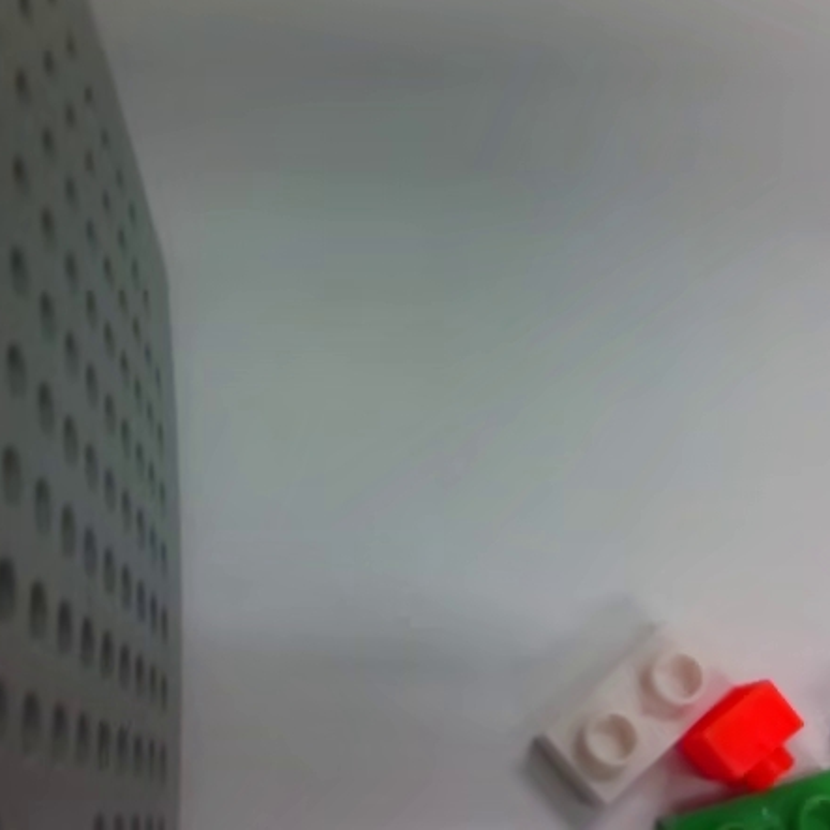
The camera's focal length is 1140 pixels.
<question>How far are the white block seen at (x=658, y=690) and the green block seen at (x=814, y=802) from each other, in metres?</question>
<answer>0.030 m</answer>
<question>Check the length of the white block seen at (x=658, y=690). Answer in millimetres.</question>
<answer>30 mm</answer>
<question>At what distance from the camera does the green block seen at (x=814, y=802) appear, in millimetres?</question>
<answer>187 mm</answer>
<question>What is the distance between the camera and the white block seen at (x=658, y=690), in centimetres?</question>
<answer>19.1 cm</answer>
